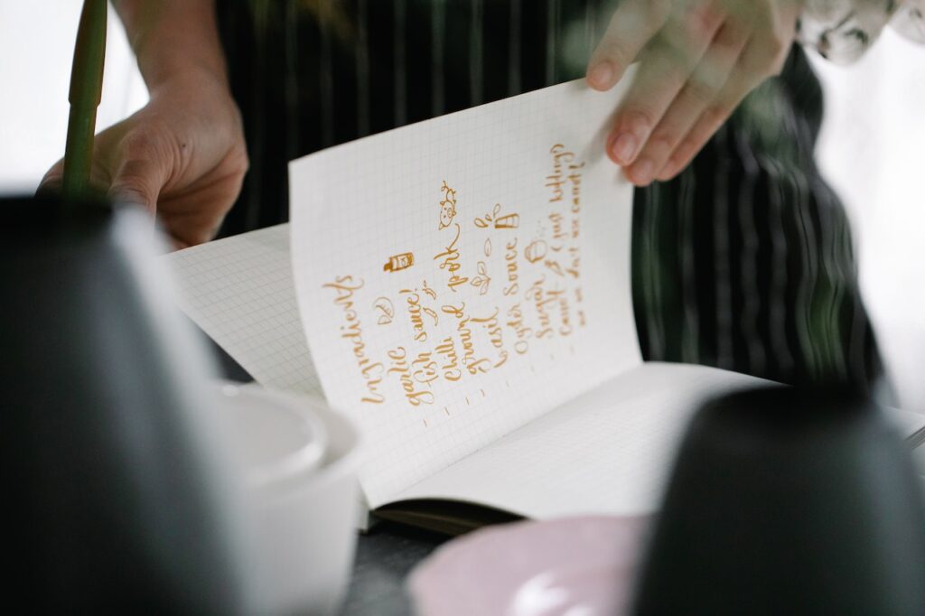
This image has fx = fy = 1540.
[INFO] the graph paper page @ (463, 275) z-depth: 757 millimeters
